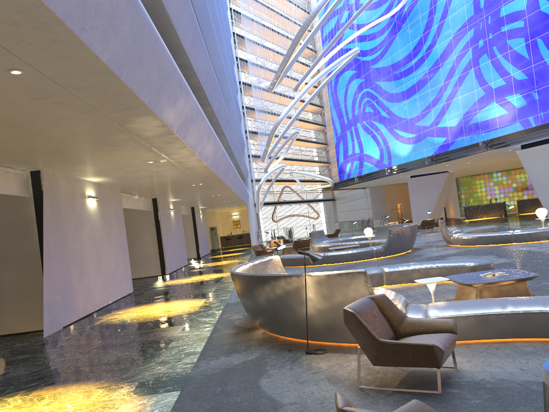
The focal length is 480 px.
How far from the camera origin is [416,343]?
4142 millimetres

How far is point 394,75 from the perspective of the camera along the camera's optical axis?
36130 mm

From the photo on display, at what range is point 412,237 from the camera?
17.1 m

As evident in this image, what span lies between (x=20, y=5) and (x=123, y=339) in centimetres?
604

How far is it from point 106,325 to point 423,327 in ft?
23.4

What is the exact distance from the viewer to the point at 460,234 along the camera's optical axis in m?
17.3

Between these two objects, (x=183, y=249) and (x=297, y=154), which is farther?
(x=297, y=154)

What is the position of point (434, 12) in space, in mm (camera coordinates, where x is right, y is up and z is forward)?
(10479, 13753, 31112)

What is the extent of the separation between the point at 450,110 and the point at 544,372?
30.2 metres

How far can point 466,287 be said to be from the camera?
7605 mm

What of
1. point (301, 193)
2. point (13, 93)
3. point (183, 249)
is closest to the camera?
point (13, 93)

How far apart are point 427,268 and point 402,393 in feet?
19.7

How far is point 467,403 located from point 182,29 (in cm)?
944

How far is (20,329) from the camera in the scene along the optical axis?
1021 centimetres

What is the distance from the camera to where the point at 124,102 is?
20.1ft

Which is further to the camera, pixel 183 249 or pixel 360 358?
pixel 183 249

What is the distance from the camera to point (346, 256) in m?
16.1

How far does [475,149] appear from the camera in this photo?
92.1 ft

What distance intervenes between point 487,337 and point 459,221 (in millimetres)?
34484

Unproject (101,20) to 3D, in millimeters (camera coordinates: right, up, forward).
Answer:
(-1590, 1858, 4370)

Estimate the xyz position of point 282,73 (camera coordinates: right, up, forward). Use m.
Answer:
(0.40, 7.23, 23.06)

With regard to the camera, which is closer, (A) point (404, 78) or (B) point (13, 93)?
(B) point (13, 93)

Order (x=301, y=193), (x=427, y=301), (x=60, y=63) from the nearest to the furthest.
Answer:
(x=60, y=63) < (x=427, y=301) < (x=301, y=193)
